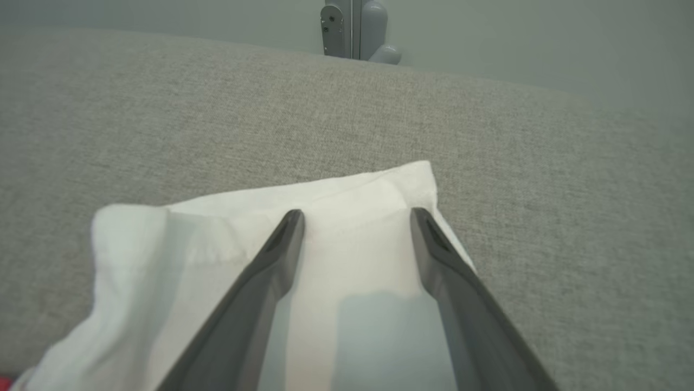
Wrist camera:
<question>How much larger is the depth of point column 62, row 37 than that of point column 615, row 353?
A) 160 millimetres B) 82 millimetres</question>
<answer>B)</answer>
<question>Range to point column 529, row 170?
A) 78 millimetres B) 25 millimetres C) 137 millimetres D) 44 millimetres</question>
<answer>C)</answer>
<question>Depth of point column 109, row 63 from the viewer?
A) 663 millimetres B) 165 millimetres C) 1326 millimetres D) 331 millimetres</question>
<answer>B)</answer>
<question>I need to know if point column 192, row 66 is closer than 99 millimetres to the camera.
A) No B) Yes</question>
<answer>A)</answer>
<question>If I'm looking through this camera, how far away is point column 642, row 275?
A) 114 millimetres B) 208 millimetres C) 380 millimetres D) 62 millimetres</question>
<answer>A)</answer>
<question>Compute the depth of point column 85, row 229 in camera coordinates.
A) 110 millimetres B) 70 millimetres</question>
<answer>A)</answer>
